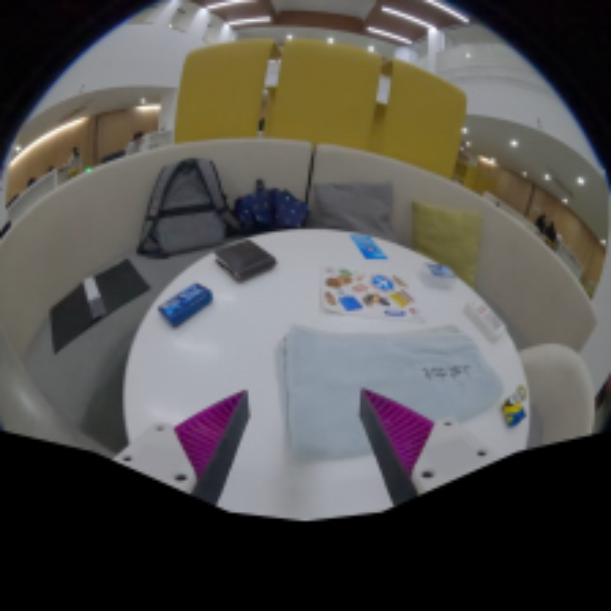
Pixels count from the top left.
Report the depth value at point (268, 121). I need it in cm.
105.1
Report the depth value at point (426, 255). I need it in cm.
113.8
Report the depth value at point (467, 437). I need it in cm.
7.6
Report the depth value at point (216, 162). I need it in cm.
99.7
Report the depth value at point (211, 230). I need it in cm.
98.2
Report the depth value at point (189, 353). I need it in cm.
32.7
